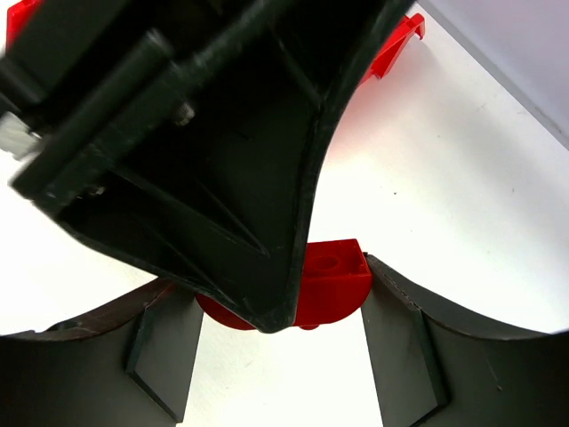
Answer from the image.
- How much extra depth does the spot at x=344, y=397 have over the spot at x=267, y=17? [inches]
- ~10.0 in
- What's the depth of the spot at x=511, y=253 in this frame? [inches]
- ~14.1 in
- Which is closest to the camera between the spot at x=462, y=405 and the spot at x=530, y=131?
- the spot at x=462, y=405
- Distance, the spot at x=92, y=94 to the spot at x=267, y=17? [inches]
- ~1.3 in
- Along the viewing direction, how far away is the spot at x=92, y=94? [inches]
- ~2.4 in
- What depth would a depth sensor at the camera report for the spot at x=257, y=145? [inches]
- ~3.0 in
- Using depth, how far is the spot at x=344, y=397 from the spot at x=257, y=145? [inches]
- ~11.8 in
